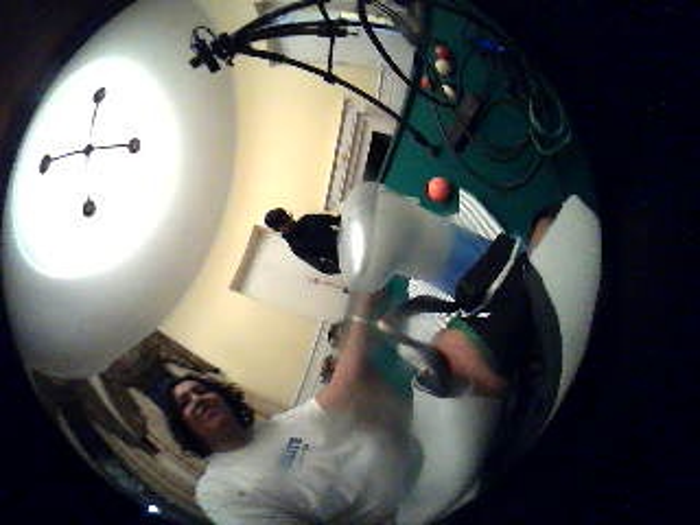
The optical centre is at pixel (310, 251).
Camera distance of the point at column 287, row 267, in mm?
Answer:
Approx. 3295mm
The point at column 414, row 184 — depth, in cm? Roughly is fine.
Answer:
Approx. 55cm
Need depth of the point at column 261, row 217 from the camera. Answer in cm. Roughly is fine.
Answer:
Approx. 354cm
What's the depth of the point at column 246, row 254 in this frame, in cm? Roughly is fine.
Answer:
Approx. 335cm
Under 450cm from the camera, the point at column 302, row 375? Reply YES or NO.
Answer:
YES
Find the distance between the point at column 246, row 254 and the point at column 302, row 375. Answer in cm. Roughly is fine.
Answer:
Approx. 245cm
